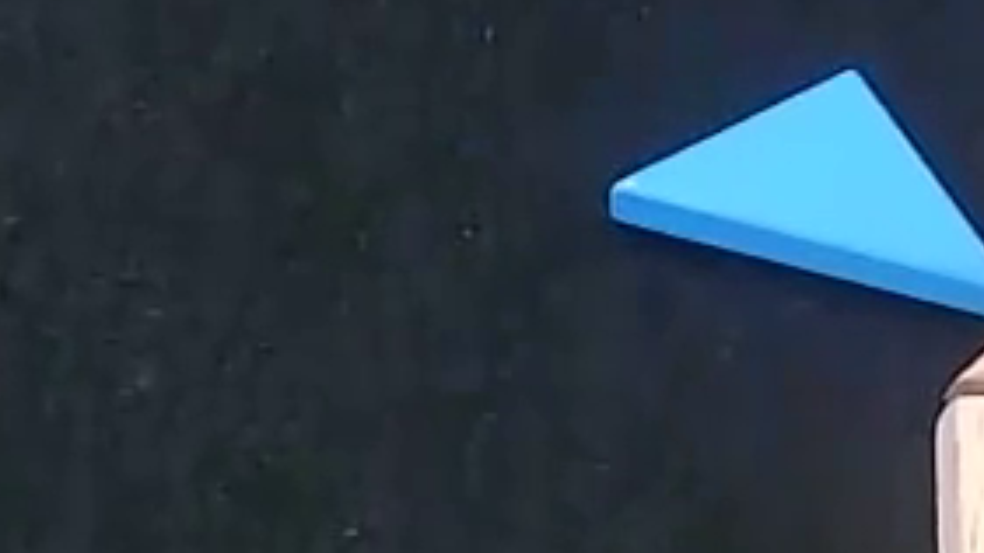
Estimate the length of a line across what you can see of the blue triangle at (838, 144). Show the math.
Actual span ≈ 2.5 cm
Edges: (805, 272), (857, 72)
Span in pixels = √((857 − 805)² + (272 − 72)²) = 207 px
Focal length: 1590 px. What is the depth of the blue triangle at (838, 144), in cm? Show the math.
Depth = focal length × actual span / span in pixels = 1590 × 2.5 / 207 = 19.2 cm
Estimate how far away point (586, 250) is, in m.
0.182
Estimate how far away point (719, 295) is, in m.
0.181
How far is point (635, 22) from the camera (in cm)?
19.2
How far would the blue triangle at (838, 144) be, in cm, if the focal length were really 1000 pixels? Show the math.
Depth = focal length × actual span / span in pixels = 1000 × 2.5 / 207 = 12.1 cm
